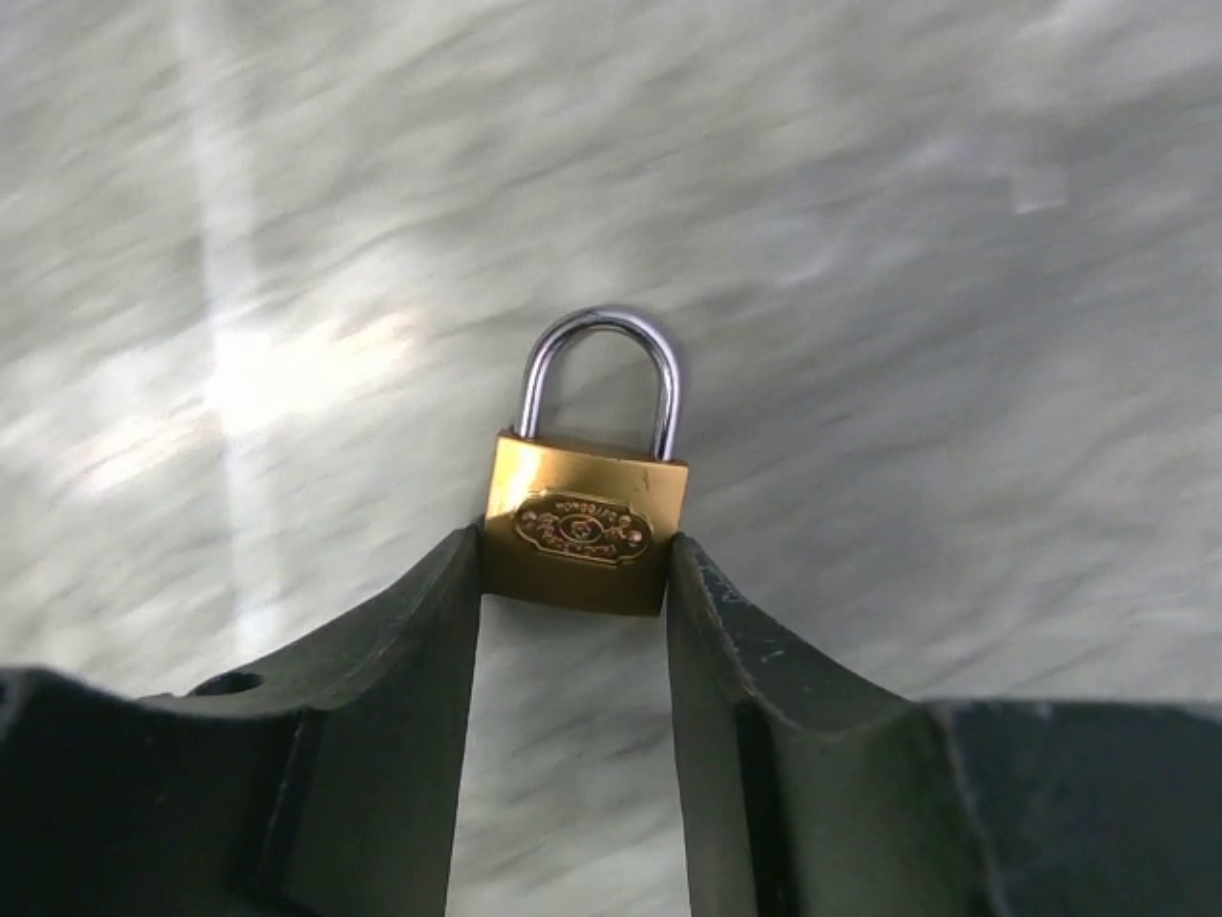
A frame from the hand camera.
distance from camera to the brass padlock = 13.9 cm.
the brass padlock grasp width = 3.5 cm.
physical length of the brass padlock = 5.7 cm.
